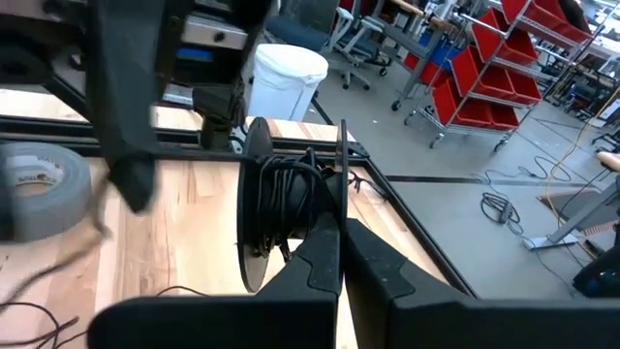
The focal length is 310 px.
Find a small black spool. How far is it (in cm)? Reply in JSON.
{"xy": [327, 200], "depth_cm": 12.1}
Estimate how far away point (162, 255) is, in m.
0.420
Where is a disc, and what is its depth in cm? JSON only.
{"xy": [259, 146], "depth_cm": 12.9}
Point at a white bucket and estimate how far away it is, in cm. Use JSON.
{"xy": [292, 67], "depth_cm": 169.5}
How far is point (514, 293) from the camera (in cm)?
185.4
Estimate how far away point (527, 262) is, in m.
2.141
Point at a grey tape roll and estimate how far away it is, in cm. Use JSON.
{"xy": [40, 163], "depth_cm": 42.0}
